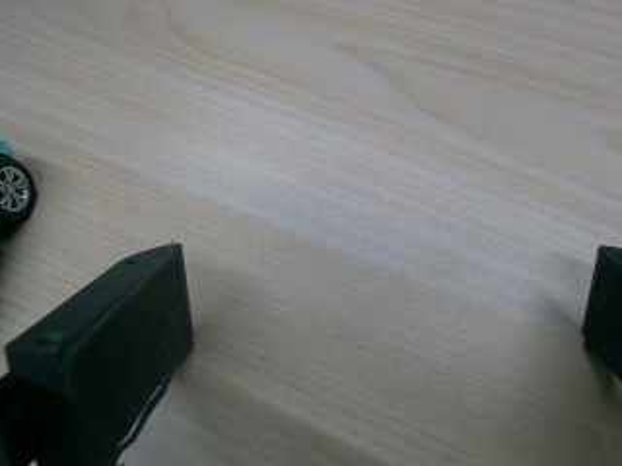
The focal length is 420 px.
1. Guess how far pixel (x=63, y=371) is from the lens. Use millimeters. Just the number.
52
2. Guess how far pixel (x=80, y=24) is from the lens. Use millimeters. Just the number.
157
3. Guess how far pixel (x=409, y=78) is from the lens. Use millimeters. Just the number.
134
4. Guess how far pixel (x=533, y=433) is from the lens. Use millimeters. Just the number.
85
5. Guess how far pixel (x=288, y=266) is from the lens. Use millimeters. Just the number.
107
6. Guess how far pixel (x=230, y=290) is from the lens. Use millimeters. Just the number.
106
